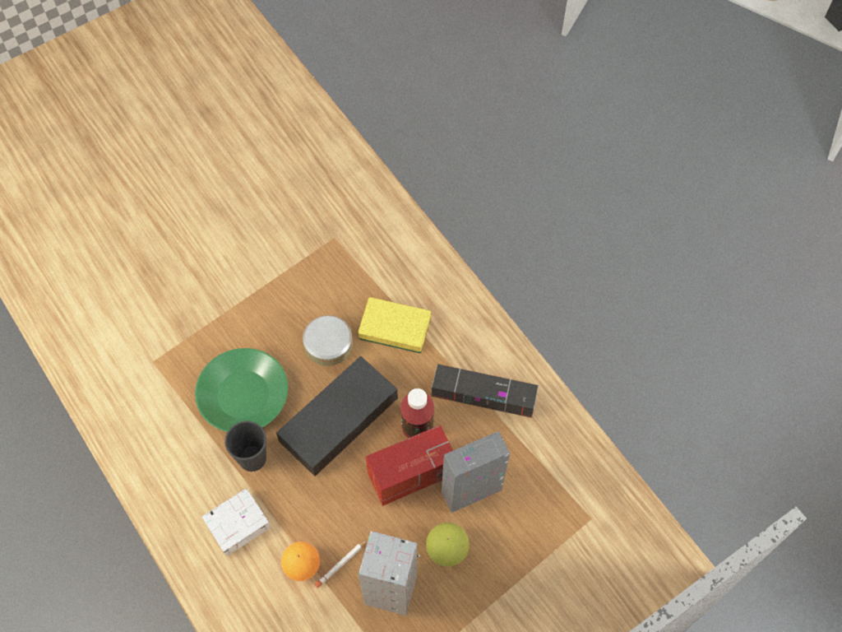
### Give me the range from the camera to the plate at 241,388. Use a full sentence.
Along the camera's viewing axis, the plate at 241,388 is 1.88 metres out.

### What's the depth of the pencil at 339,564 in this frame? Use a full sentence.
Measured from the camera, the pencil at 339,564 is 1.73 metres away.

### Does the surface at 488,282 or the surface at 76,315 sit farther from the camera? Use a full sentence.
Ranking the surface at 488,282 and the surface at 76,315 by depth, the farther comes out as the surface at 488,282.

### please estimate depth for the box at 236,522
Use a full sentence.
The camera is separated from the box at 236,522 by 1.74 metres.

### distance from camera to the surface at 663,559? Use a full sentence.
The surface at 663,559 is at a depth of 1.75 metres.

